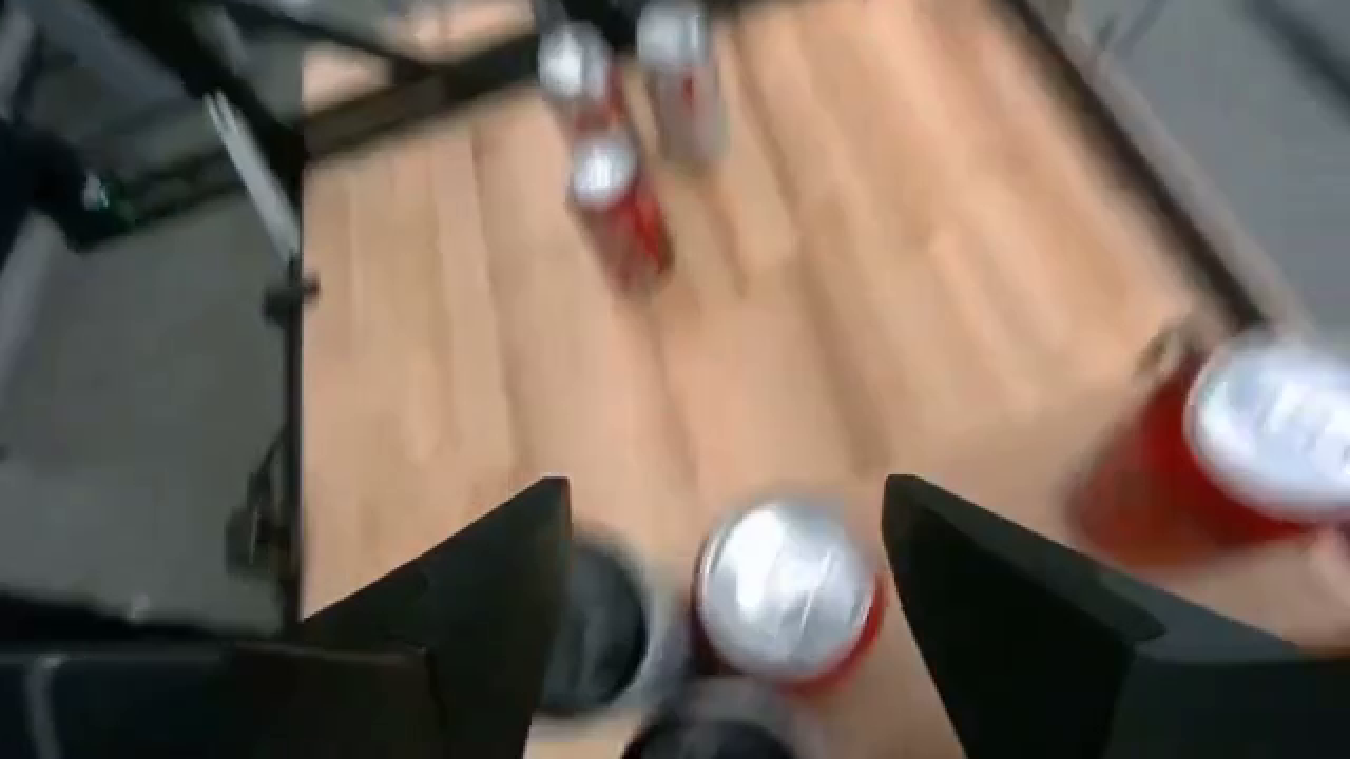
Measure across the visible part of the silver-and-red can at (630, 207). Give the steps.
Actual size ~ 5.6 cm
Opposite edges: (585, 226), (655, 197)
Size in pixels = sqrt((655 - 585)**2 + (226 - 197)**2) = 76 px
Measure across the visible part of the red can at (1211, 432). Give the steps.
Actual size ~ 6.9 cm
Opposite edges: (1211, 353), (1211, 553)
Size in pixels = 553 - 353 = 200 px
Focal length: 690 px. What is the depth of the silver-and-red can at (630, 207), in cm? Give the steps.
Distance from the camera = focal length * actual size / size in pixels = 690 * 5.6 / 76 = 50.8 cm
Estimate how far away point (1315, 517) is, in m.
0.20
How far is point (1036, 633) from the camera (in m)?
0.07
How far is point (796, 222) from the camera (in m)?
0.59
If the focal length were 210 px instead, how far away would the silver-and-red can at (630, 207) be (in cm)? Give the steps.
Distance from the camera = focal length * actual size / size in pixels = 210 * 5.6 / 76 = 15.5 cm
